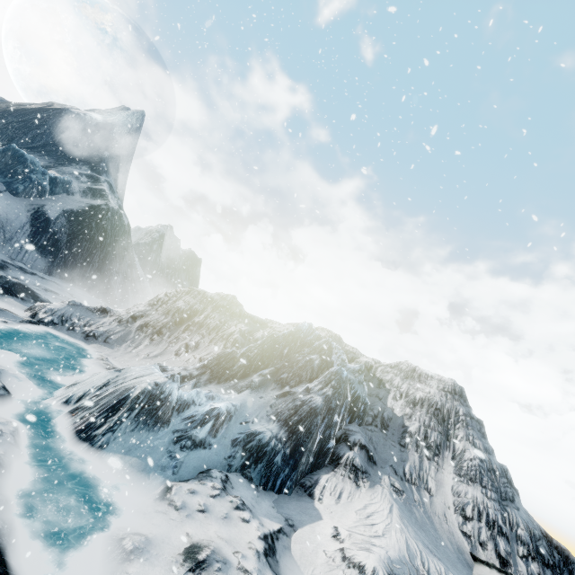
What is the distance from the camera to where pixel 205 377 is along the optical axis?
410 inches

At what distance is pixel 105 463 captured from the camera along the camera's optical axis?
212 inches

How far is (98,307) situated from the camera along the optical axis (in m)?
14.6

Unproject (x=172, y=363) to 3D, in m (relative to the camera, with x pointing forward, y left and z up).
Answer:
(13.09, 5.22, -3.46)

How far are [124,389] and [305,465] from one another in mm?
5247

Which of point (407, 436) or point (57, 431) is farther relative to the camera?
point (407, 436)

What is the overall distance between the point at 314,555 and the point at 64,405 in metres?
6.16

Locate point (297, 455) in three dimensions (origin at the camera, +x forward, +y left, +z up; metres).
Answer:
(8.09, -0.29, -4.74)

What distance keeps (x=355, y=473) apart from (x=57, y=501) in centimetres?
693

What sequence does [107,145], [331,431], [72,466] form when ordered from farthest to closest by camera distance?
[107,145] > [331,431] > [72,466]

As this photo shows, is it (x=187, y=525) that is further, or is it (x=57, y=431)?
(x=57, y=431)

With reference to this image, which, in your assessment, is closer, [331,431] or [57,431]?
[57,431]

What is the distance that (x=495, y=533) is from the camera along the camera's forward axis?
317 inches

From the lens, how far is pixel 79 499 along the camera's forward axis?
4613mm

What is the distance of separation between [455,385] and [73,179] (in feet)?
155

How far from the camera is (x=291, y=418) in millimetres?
9000

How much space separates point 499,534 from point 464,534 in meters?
1.01

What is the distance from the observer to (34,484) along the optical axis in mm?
4438

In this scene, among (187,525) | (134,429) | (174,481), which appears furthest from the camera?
(134,429)

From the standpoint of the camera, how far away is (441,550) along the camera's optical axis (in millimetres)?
7164

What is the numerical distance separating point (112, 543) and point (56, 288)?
25223mm

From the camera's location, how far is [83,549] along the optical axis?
378 cm

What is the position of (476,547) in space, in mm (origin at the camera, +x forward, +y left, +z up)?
(7777, -5116, -7036)
